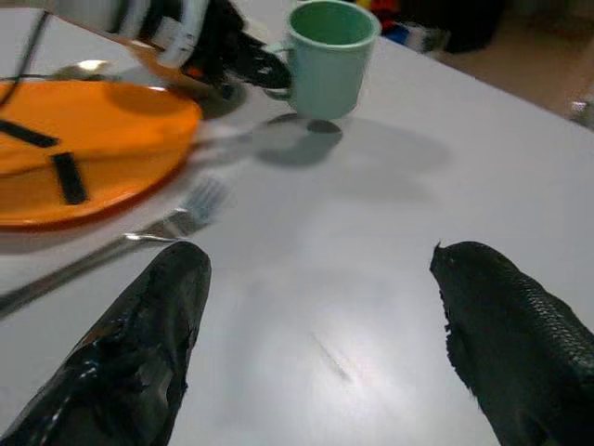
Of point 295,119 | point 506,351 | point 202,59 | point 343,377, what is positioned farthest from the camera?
point 295,119

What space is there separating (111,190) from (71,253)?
0.191 ft

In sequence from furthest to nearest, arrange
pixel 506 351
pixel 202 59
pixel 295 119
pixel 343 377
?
pixel 295 119
pixel 202 59
pixel 343 377
pixel 506 351

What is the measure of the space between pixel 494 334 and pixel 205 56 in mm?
285

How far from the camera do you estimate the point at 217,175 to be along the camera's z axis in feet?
1.066

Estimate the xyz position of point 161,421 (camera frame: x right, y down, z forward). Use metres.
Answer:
(-0.025, 0.036, 0.067)

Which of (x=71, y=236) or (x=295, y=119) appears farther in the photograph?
(x=295, y=119)

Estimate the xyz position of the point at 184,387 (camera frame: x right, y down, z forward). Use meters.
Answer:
(-0.023, 0.033, 0.074)

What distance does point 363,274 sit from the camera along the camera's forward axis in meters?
0.265

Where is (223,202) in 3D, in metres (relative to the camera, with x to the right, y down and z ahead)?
(-0.062, -0.015, 0.304)

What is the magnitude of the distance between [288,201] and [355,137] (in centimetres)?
11.5

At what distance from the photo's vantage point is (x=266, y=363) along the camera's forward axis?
0.713 ft

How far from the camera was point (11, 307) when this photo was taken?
9.04 inches

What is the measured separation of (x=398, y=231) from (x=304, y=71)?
16.1cm

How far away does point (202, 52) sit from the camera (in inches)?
11.22

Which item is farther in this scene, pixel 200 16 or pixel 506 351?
pixel 200 16

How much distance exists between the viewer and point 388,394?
21.2 centimetres

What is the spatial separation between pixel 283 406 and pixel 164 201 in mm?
182

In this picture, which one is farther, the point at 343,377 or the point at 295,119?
the point at 295,119

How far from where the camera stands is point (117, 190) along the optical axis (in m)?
0.297

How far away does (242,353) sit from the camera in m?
0.219

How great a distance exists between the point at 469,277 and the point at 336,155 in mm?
280

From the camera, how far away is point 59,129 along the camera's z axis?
1.139ft
